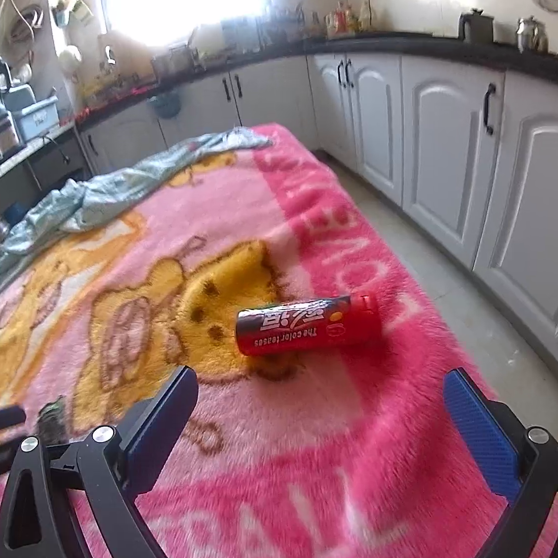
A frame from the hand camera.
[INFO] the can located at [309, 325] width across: 30 mm
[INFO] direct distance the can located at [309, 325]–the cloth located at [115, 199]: 442 mm
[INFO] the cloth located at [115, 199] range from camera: 412 mm
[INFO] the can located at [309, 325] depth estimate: 183 mm
